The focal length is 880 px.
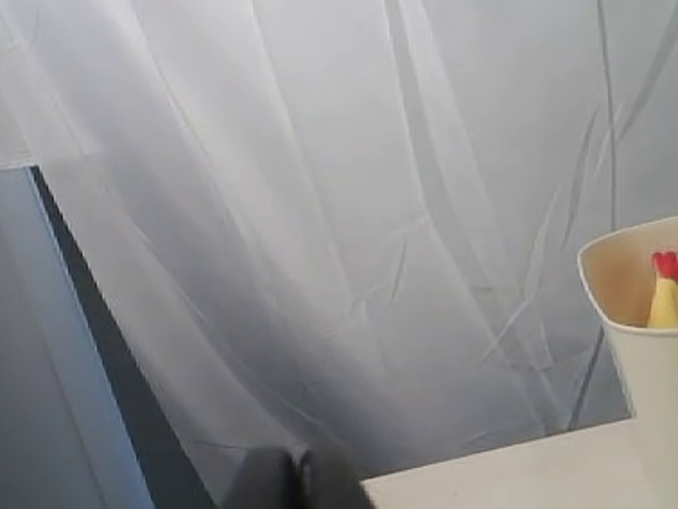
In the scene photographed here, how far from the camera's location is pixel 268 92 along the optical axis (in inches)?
32.35

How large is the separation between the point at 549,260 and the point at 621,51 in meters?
0.192

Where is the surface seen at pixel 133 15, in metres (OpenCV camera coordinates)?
(-0.193, -0.225, 0.827)

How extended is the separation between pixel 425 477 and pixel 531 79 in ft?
1.150

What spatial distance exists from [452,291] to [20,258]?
1.687ft

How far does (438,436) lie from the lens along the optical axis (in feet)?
2.986

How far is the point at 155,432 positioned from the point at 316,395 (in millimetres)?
222

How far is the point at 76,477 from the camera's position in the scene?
1.100 m

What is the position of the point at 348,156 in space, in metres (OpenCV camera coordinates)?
(0.009, -0.091, 0.827)

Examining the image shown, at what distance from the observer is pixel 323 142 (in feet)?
2.712

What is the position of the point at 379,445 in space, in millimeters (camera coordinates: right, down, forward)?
(43, 204, 944)

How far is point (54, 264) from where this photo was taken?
3.327 feet

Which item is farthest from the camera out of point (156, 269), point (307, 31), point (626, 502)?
point (156, 269)

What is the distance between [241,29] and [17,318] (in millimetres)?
477

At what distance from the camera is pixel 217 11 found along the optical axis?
808 mm

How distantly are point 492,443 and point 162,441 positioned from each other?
39.1 centimetres

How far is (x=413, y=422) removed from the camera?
91.0 cm

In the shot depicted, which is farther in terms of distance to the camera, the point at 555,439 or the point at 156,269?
the point at 156,269

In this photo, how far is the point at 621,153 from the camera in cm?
79.4

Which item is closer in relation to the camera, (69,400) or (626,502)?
(626,502)

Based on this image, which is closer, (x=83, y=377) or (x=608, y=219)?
(x=608, y=219)

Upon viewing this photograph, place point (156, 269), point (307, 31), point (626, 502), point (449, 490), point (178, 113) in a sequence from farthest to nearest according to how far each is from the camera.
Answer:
point (156, 269) → point (178, 113) → point (307, 31) → point (449, 490) → point (626, 502)

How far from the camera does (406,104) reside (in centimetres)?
79.9
